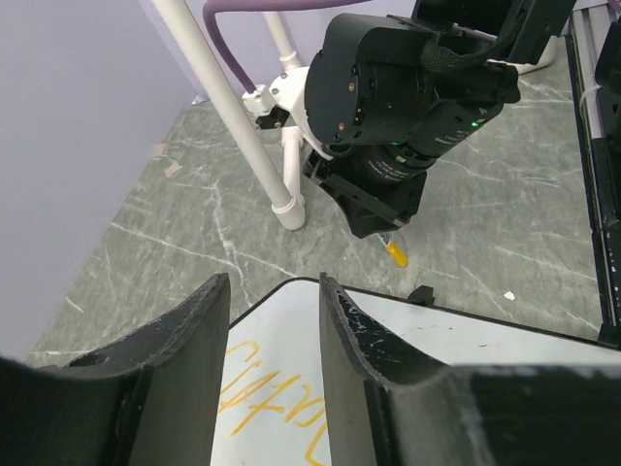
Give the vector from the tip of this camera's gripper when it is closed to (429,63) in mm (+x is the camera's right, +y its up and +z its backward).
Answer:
(78, 111, -83)

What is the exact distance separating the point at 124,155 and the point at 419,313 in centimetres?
62.0

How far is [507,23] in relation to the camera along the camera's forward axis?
0.222 metres

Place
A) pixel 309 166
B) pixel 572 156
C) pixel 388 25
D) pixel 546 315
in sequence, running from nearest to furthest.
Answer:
pixel 388 25 → pixel 309 166 → pixel 546 315 → pixel 572 156

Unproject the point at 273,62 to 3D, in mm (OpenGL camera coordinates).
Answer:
(-75, 337, -826)

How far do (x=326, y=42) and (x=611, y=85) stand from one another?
0.314 metres

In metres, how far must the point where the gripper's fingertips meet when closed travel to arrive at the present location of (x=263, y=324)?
0.268

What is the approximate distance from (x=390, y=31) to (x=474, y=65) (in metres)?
0.054

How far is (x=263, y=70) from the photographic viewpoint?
0.847 m

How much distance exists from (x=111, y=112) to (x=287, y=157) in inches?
14.15

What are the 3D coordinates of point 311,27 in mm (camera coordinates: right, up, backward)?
(2, 365, -744)

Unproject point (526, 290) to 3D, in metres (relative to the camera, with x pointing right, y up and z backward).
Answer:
(0.207, -0.055, -0.409)

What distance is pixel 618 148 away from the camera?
0.451 meters

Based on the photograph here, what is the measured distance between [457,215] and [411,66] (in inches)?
11.43

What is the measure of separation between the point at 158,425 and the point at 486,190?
1.618ft

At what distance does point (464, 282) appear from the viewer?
436mm

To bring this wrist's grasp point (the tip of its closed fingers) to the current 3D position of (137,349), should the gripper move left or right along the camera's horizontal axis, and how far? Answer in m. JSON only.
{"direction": "left", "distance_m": 0.021}

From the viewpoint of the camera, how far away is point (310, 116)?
25.7cm

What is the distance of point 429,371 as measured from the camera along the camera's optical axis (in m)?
0.071

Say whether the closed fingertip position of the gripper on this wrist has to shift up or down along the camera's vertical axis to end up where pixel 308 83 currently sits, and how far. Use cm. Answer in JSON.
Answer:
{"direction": "up", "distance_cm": 10.9}

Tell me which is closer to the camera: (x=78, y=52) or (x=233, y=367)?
(x=233, y=367)

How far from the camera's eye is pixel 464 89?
0.822 feet

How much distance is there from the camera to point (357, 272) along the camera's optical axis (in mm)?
489

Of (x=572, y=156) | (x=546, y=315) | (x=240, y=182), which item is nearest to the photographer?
(x=546, y=315)

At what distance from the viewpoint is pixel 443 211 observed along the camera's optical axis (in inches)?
19.66

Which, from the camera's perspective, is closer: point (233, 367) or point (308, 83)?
point (308, 83)
